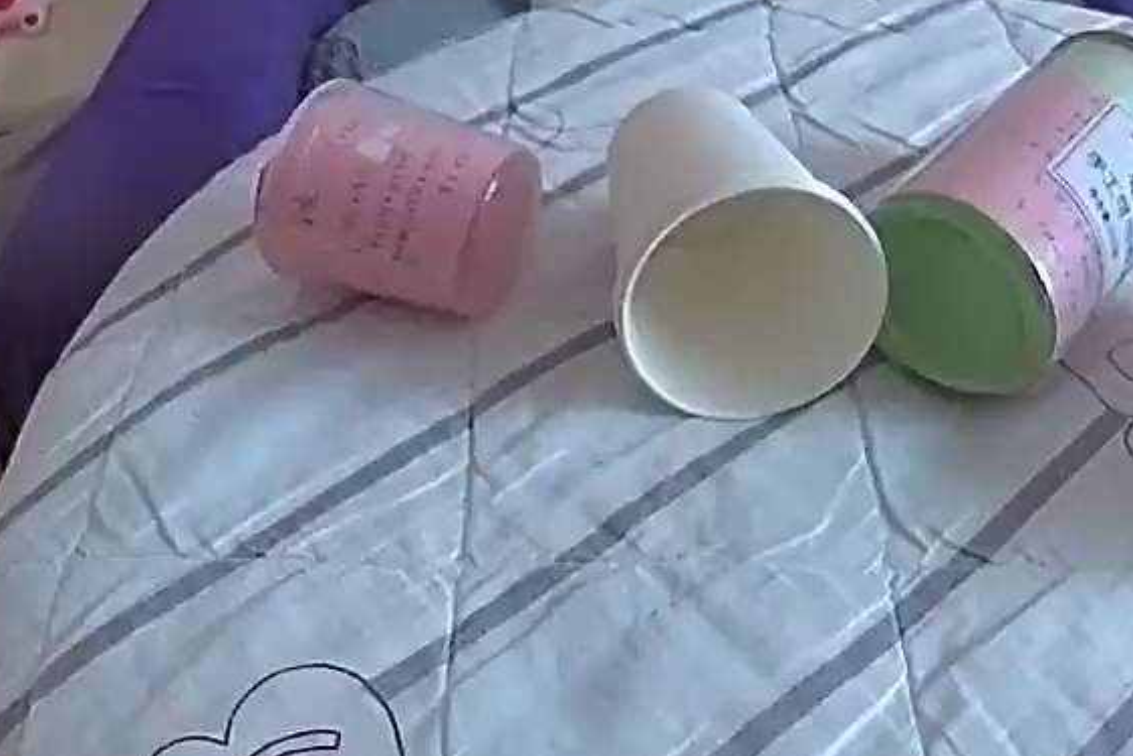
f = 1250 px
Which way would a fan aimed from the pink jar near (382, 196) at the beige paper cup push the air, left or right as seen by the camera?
Right
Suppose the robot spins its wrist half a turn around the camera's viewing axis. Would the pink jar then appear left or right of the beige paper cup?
Right
